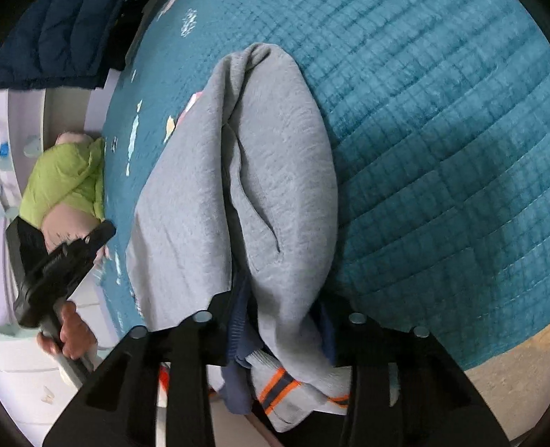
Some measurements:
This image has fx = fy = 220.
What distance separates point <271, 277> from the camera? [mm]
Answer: around 123 millimeters
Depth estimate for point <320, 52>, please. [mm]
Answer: around 110 millimeters
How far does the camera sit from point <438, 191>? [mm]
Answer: around 83 millimeters
